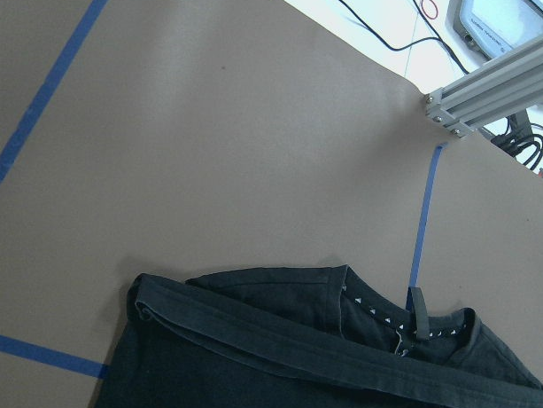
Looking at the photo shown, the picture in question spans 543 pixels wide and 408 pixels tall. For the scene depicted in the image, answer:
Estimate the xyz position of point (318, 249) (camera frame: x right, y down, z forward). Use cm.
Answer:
(4.6, 4.5, 40.8)

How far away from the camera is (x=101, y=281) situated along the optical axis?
0.314 metres

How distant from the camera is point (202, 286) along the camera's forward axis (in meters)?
0.345

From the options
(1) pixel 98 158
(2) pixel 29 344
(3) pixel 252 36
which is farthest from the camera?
(3) pixel 252 36

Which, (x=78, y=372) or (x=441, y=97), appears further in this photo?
(x=441, y=97)

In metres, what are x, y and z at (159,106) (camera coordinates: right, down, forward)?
(-0.099, -0.085, 0.364)

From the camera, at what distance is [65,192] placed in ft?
1.033

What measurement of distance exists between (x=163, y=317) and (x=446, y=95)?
40.8cm

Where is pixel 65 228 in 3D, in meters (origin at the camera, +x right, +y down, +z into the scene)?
(-0.156, 0.018, 0.310)

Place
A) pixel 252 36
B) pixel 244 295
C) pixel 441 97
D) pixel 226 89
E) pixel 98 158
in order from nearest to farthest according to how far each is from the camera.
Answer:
1. pixel 98 158
2. pixel 244 295
3. pixel 226 89
4. pixel 252 36
5. pixel 441 97

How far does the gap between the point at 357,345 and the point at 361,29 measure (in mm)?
486

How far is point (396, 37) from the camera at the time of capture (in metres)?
0.685

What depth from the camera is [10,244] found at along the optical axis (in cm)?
29.1

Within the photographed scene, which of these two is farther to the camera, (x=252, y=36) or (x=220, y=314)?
(x=252, y=36)

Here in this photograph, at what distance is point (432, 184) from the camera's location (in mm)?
499

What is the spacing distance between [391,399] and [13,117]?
415 millimetres

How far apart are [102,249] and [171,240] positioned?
0.178 ft

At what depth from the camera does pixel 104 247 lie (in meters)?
0.319

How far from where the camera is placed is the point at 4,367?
27.5cm

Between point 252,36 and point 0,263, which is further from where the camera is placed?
point 252,36

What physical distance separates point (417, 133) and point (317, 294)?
0.806 ft

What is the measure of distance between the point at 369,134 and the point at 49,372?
1.246 ft

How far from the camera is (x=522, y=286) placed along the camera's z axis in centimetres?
53.7
